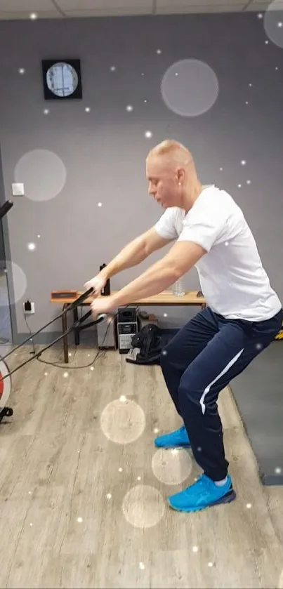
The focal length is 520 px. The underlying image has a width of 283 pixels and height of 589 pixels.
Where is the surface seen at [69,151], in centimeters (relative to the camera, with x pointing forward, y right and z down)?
(379, -53, -104)

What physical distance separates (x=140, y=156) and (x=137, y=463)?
2278 mm

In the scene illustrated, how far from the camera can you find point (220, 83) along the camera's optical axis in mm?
3674

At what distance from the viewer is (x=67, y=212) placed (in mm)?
3891

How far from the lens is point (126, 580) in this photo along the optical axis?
1705 mm

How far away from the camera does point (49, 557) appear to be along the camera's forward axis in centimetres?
181

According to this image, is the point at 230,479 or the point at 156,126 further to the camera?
the point at 156,126

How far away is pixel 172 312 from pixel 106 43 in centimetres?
200

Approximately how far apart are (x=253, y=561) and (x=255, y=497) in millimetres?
359

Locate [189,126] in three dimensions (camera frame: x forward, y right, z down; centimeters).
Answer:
(374, 35, -121)

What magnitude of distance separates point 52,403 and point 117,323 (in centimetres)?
94

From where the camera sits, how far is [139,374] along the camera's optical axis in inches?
134

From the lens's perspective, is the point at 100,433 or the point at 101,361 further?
the point at 101,361

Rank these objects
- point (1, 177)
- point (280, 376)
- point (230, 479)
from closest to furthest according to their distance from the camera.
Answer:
1. point (230, 479)
2. point (280, 376)
3. point (1, 177)

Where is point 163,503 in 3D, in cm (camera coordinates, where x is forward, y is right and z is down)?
(208, 9, 84)

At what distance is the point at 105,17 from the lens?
355cm

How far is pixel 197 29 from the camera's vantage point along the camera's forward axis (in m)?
3.58

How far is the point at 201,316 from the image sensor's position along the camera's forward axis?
223 centimetres

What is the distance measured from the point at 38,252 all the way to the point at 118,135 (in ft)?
3.43

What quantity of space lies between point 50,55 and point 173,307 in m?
2.02

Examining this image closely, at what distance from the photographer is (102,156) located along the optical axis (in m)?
3.80

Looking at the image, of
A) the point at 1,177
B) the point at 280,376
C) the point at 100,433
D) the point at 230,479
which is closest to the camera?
the point at 230,479

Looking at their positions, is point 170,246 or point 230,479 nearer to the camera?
point 230,479
